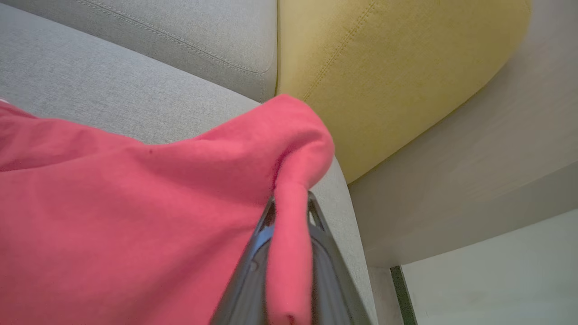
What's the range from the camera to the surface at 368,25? 32 cm
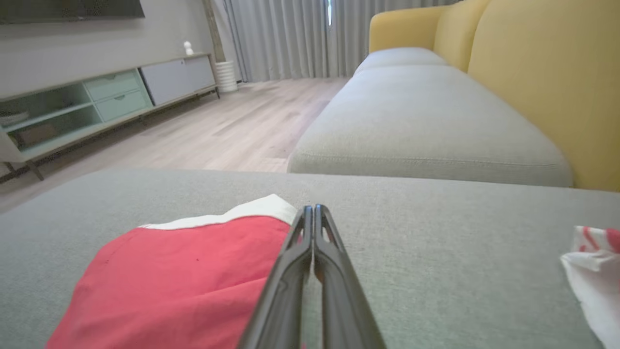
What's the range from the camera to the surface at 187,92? 235 cm
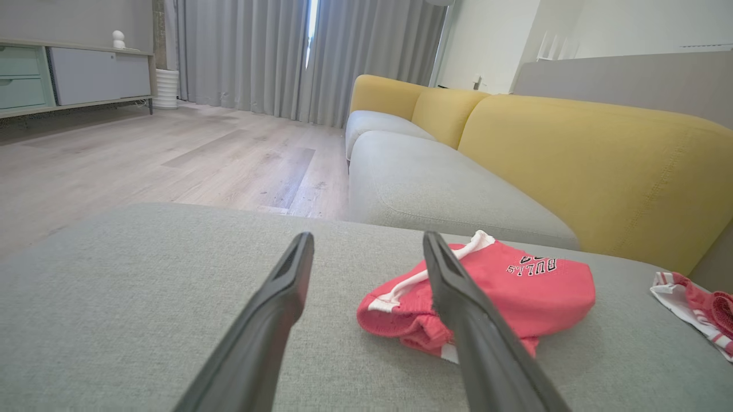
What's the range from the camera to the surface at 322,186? 159 cm
